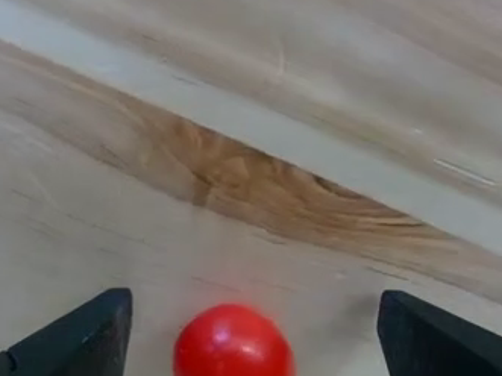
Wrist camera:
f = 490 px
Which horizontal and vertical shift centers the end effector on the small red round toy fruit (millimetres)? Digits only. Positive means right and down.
[-7, +6]
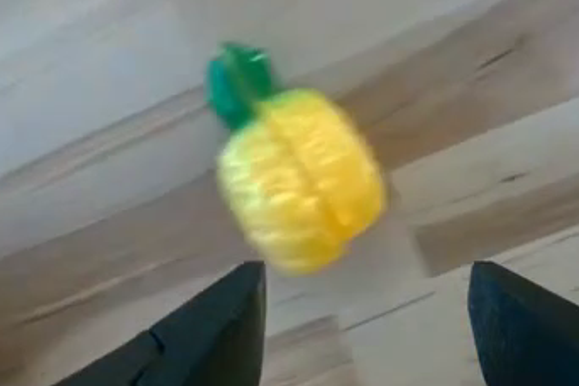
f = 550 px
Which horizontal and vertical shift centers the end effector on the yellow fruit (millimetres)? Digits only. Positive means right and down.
[-20, -4]
